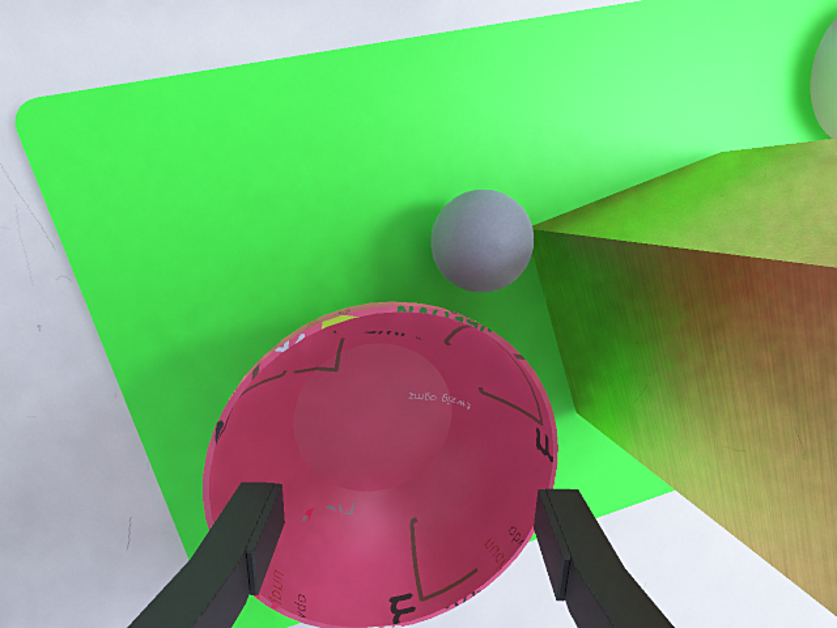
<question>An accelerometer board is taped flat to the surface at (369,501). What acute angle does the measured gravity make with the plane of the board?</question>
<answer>47 degrees</answer>
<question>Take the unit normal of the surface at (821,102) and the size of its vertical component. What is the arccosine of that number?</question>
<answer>90 degrees</answer>
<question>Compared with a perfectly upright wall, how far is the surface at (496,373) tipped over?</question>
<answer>27 degrees</answer>
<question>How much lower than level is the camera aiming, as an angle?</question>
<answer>72 degrees</answer>
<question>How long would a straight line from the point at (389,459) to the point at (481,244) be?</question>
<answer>106 millimetres</answer>
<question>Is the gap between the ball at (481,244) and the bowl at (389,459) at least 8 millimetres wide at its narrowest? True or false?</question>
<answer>True</answer>
